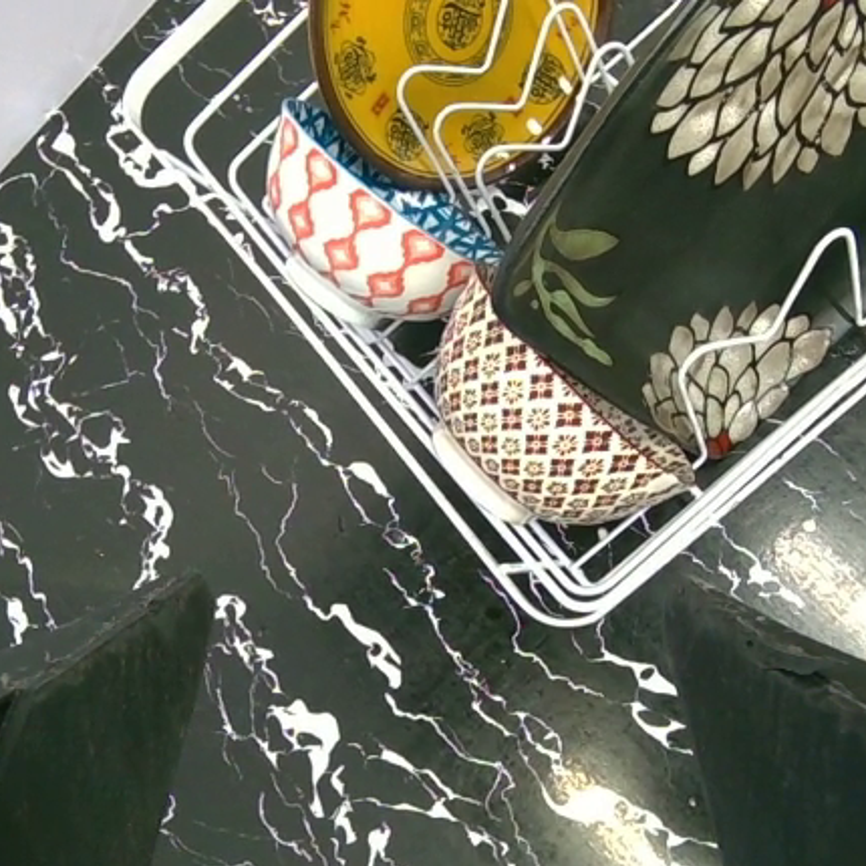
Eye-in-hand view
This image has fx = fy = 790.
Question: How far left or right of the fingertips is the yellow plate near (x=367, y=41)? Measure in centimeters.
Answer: 3.5 to the left

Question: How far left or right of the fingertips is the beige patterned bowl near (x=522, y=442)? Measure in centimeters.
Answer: 2.6 to the right

